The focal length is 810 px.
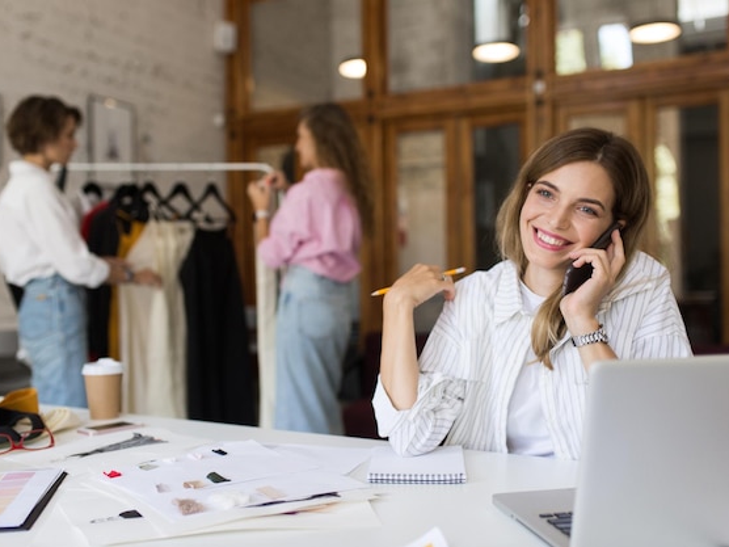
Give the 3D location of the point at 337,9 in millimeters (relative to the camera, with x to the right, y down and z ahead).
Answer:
(-183, -1798, 5496)

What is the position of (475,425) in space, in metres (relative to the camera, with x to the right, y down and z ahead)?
(0.22, 0.31, 1.62)

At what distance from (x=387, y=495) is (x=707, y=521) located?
1.56 feet

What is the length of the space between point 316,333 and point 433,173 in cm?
224

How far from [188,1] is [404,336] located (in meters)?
4.51

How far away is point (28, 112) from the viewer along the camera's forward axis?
10.3 ft

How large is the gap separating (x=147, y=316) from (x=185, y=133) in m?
2.13

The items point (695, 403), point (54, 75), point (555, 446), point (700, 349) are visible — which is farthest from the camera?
point (54, 75)

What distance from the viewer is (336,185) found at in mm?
3267

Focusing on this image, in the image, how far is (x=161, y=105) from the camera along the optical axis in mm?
5199

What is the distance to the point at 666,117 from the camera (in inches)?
180

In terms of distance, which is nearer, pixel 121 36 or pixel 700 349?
pixel 700 349

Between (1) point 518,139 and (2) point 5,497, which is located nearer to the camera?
(2) point 5,497

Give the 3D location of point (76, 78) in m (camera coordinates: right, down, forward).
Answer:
(-1.63, -1.10, 4.55)

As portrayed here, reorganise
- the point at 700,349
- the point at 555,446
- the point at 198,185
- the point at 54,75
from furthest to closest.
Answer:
the point at 198,185, the point at 54,75, the point at 700,349, the point at 555,446

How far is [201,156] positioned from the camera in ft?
18.3

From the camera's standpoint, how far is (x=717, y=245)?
4.49 m

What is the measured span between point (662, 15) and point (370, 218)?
2384mm

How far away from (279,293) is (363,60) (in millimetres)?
2382

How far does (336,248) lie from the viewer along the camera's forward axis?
128 inches

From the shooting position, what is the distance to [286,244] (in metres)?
3.28

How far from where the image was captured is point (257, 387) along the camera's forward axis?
4818 mm

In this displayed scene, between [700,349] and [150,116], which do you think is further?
[150,116]
